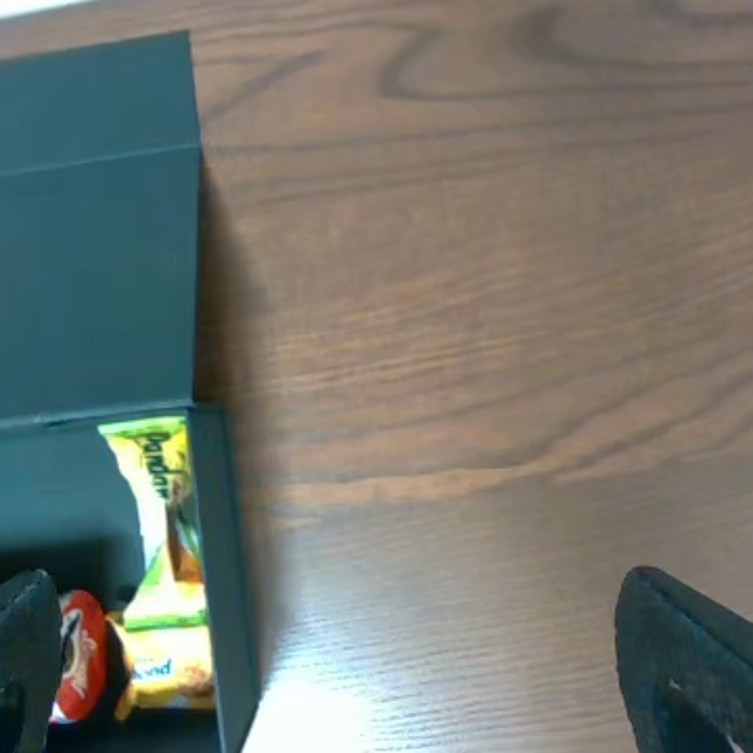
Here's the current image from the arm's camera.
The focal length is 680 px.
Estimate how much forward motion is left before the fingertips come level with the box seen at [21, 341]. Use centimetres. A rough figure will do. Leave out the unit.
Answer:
26
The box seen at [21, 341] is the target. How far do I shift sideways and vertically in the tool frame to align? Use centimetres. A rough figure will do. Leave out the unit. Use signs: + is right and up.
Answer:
(-17, -6)
